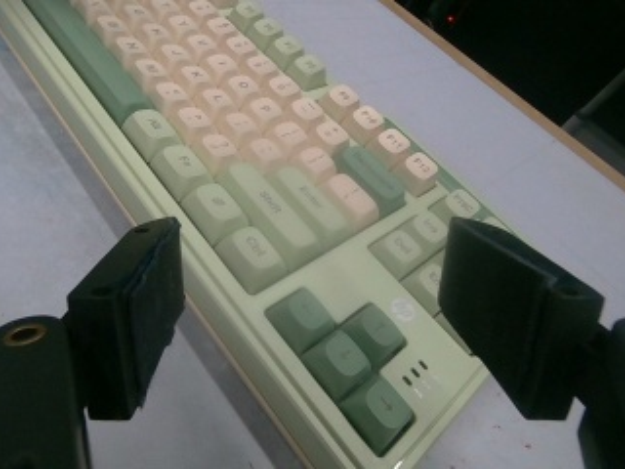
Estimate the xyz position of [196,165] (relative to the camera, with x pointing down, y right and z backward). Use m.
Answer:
(-0.028, -0.046, -0.166)

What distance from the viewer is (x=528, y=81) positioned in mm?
1602

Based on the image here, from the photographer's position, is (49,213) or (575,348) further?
(49,213)

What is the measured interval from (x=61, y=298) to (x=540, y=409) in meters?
0.142

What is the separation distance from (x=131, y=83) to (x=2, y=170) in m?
0.065

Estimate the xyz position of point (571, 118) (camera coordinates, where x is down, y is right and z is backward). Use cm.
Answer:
(-39.0, 86.4, -149.0)

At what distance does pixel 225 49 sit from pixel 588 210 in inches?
11.60

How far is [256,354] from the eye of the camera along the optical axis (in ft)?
0.450

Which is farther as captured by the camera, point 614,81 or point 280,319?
point 614,81

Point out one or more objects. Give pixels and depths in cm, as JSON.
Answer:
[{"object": "keyboard", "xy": [256, 176], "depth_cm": 17.4}, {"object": "dark green arrow keys", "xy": [344, 356], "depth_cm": 13.8}]

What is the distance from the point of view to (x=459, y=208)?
0.201 m

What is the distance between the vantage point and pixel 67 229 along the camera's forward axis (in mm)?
158

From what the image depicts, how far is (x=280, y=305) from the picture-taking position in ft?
0.474

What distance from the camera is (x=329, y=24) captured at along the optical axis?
0.385 m

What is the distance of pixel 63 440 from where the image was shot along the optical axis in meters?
0.046

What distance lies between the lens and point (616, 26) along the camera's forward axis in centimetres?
137.0

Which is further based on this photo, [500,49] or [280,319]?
[500,49]

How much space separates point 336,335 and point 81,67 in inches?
6.40
